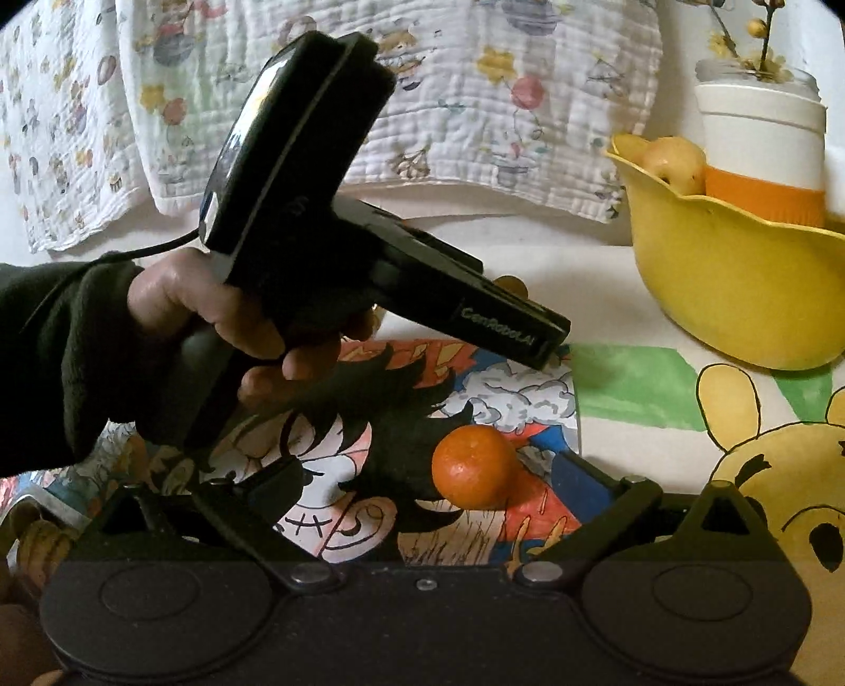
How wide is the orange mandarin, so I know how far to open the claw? 33 millimeters
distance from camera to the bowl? 144 millimeters
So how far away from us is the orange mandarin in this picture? 140 millimeters
